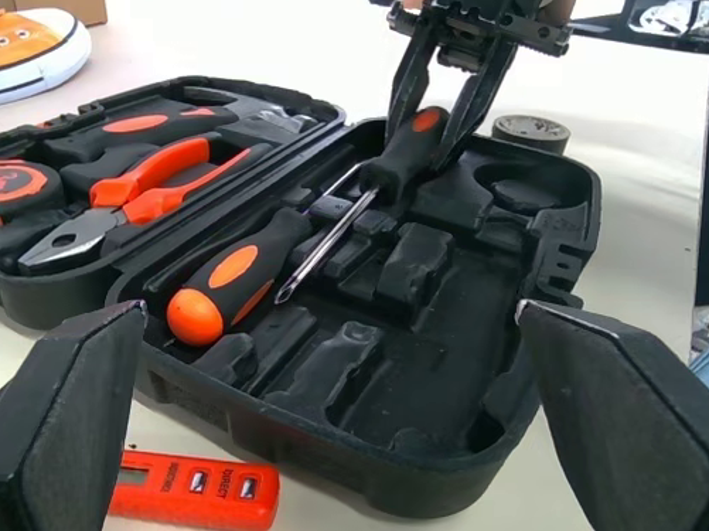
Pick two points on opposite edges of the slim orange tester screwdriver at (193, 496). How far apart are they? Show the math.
True size ≈ 1.7 cm
Endpoints: (191, 525), (198, 458)
Size in pixels = √((198 - 191)² + (525 - 458)²) = 67 px
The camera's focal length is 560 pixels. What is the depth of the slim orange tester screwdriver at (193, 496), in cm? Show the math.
Depth = focal length × true size / size in pixels = 560 × 1.7 / 67 = 14.2 cm
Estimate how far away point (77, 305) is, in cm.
19.9
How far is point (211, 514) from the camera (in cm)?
14.2
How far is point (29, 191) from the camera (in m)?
0.240
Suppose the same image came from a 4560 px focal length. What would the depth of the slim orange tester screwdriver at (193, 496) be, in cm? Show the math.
Depth = focal length × true size / size in pixels = 4560 × 1.7 / 67 = 115.7 cm
